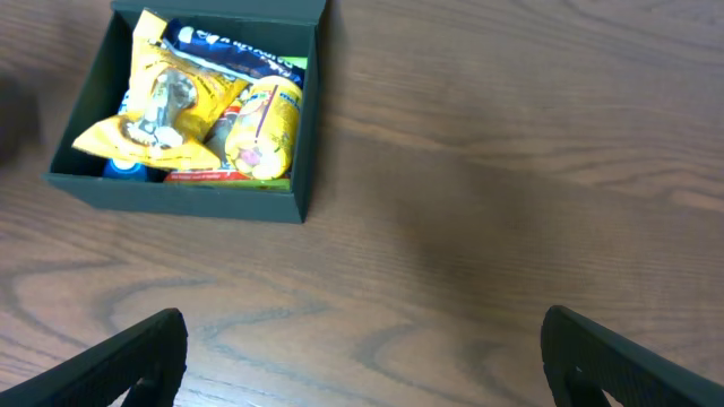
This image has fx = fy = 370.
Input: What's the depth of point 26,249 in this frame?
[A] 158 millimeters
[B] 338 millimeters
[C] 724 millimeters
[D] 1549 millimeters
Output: B
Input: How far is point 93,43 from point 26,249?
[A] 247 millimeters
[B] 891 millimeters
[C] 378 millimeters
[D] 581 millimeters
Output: A
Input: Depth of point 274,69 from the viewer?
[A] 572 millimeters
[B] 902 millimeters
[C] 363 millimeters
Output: C
